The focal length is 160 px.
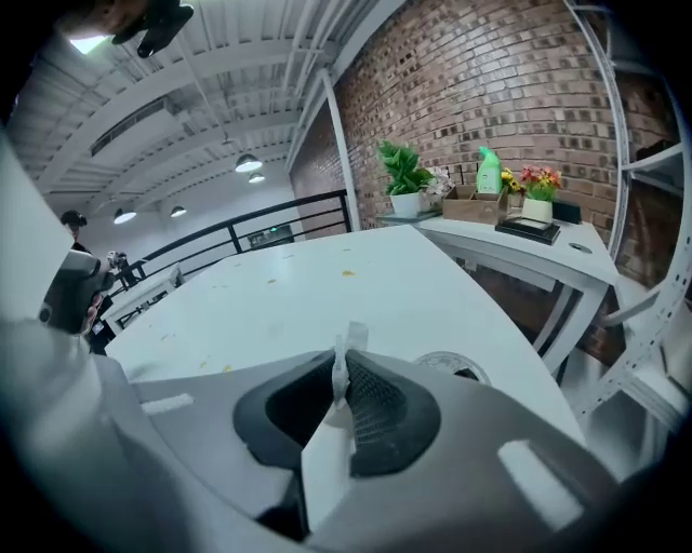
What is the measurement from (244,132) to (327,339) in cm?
369.4

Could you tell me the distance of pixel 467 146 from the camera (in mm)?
638

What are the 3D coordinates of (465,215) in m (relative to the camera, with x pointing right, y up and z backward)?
(0.377, 0.159, -0.423)

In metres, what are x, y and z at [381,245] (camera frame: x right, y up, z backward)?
(0.085, 0.048, -0.365)

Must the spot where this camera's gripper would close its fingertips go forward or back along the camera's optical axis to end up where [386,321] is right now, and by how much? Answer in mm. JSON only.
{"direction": "forward", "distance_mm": 52}

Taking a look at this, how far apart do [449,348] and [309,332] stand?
135 mm

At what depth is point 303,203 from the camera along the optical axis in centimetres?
174.2

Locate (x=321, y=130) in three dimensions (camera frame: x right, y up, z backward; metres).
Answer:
(-0.339, 2.100, -2.053)

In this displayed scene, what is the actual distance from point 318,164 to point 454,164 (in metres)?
2.531

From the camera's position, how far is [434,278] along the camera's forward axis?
0.207m

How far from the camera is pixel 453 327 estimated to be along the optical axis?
0.129m

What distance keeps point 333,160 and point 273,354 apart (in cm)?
255.3

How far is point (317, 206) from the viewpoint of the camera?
3.556 m

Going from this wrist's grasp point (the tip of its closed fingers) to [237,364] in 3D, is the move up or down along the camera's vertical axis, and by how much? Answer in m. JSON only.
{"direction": "down", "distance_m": 0.048}

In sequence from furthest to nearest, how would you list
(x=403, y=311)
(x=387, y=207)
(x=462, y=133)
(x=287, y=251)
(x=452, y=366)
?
(x=387, y=207)
(x=462, y=133)
(x=287, y=251)
(x=403, y=311)
(x=452, y=366)

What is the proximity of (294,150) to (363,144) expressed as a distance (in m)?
3.138

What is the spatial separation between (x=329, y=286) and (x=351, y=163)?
1.934m

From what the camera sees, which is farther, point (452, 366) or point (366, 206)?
point (366, 206)

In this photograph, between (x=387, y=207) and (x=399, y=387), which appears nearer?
(x=399, y=387)

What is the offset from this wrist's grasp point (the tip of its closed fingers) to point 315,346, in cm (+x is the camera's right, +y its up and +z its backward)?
(-2.1, -2.4, -4.0)

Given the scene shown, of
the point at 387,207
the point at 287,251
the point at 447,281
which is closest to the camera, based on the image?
the point at 447,281

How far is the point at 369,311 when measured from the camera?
17.9cm

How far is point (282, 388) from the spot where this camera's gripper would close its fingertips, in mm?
46

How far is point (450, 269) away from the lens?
217 mm

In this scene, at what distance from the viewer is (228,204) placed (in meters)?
4.438

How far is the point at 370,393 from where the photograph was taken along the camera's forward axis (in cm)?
7.6

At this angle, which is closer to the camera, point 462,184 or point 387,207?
point 462,184
